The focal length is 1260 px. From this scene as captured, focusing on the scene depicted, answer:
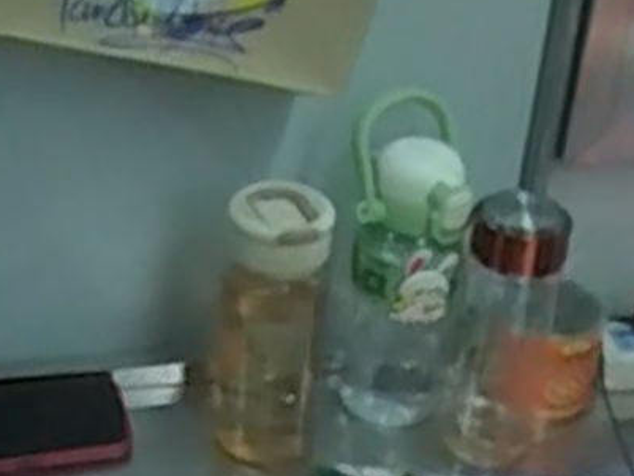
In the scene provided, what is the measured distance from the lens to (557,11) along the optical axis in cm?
93.1

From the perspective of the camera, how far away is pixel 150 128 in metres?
0.944

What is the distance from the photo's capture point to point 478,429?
0.948 metres

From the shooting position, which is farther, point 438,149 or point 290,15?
point 438,149

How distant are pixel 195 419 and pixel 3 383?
0.482ft

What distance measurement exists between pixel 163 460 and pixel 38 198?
0.252m

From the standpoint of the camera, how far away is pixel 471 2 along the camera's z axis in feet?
2.921

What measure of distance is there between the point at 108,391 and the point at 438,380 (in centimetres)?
25.0

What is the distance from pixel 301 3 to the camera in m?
0.819

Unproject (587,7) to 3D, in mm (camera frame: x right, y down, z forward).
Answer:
(195, -167, 929)

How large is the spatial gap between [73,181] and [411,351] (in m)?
0.301

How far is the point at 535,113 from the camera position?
97.0 cm

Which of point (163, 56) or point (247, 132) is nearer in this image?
point (163, 56)

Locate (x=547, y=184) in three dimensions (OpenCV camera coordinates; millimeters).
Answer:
(179, -42, 1002)

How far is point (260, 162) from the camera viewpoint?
0.954 meters

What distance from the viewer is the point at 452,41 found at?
90.3 centimetres

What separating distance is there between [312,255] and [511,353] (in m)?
0.200

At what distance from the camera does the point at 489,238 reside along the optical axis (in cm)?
86.2

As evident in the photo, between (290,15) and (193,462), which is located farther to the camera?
(193,462)

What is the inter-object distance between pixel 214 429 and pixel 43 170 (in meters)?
0.250

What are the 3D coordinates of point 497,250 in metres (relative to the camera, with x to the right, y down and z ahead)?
(0.120, 0.008, 0.860)
